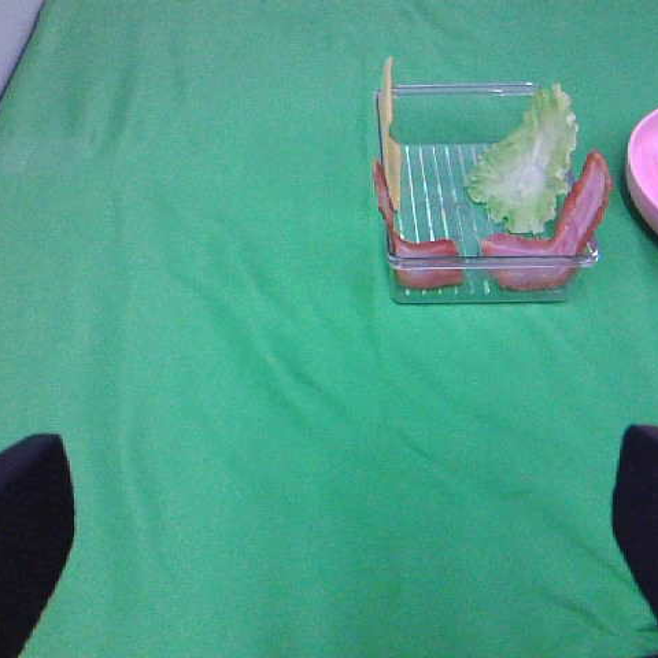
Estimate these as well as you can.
### Euclidean distance, fingertips → the lettuce leaf? Measure in mm. Tell me briefly.
441 mm.

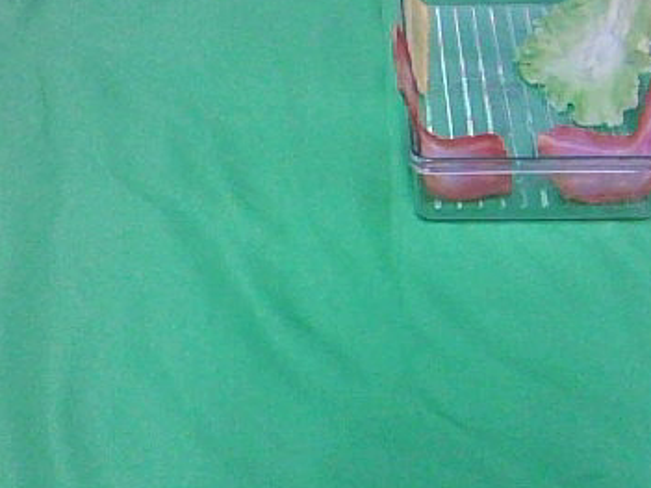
### Euclidean distance, fingertips → the lettuce? Measure in mm. Tell me briefly.
442 mm.

